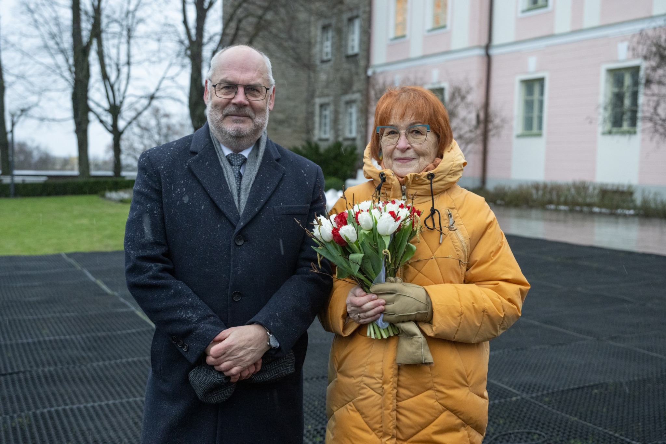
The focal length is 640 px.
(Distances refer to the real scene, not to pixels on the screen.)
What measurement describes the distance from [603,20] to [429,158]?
19506 mm

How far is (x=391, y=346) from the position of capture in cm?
252

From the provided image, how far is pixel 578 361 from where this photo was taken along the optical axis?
17.2 feet

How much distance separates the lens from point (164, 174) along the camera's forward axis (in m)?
2.66

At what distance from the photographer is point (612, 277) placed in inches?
344

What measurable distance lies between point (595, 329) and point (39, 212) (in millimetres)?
17241

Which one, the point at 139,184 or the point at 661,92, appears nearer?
the point at 139,184

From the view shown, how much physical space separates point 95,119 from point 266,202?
34940mm

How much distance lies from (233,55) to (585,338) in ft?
15.1

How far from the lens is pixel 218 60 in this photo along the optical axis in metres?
2.70

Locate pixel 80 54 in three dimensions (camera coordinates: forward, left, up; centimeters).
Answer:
(2928, 1156, 766)

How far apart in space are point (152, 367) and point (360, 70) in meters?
27.9

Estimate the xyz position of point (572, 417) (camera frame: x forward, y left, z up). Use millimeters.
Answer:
(4105, -1535, -1253)

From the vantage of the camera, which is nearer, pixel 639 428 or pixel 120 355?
pixel 639 428

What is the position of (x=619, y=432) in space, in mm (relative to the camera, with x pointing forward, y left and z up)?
(3865, -1732, -1268)

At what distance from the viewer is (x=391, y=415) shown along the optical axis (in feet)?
8.07

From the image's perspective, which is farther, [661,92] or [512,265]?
[661,92]

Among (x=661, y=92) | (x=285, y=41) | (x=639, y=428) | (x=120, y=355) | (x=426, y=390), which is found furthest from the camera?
(x=285, y=41)

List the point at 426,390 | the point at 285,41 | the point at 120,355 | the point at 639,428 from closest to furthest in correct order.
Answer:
the point at 426,390, the point at 639,428, the point at 120,355, the point at 285,41

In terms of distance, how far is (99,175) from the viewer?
4419 cm

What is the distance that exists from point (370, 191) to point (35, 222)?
1552cm

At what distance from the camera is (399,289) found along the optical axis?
7.97 feet

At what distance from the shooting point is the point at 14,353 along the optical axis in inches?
212
